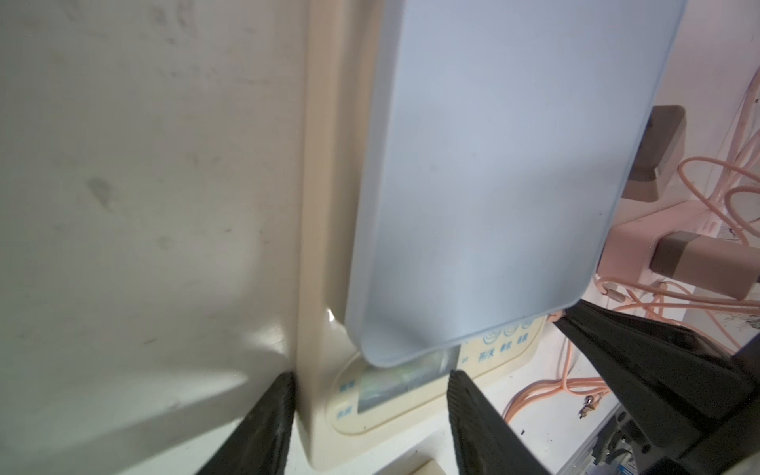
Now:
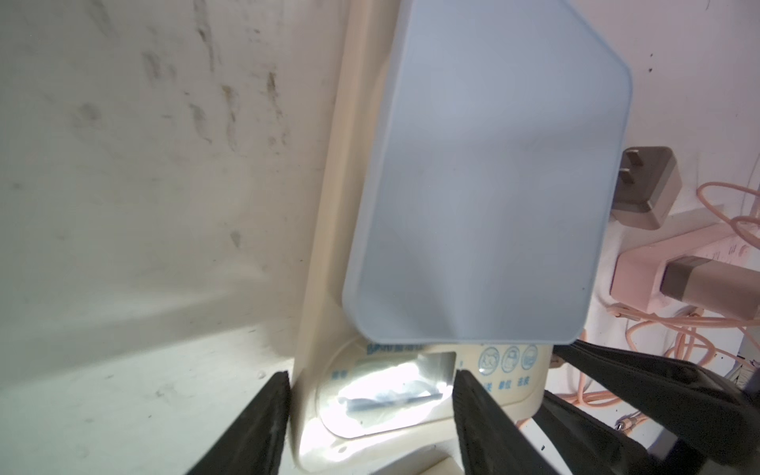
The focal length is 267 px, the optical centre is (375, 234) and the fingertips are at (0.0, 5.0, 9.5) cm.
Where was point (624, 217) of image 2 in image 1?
[630, 188]
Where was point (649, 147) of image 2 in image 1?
[663, 107]
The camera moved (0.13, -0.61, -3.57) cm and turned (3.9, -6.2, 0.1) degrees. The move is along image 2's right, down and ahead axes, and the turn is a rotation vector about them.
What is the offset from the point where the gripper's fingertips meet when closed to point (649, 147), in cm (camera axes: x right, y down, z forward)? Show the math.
Match in image 1: (663, 107)
Lens distortion: small
With the camera's turn undone = (663, 107) rotated by (-3.9, 6.2, -0.1) degrees = (722, 113)
Parallax in x = 722 - 649 = 73 px
Pixels from centre = 722 - 375 = 347 px
Depth = (focal length * move right - pixels from centre * move ahead) / parallax = (267 * 0.13 - 347 * (-3.57)) / 73 = (34.71 - (-1238.79)) / 73 = 1273.5 / 73 = 17.4 cm
Right of the camera: about 17.9 cm
Down from the camera: about -5.3 cm
Offset = (right, down, depth) - fingertips = (17.9, -5.3, 17.4) - (0.0, 5.0, 9.5) = (17.9, -10.3, 7.9) cm
Is that point where the fingertips would close? no
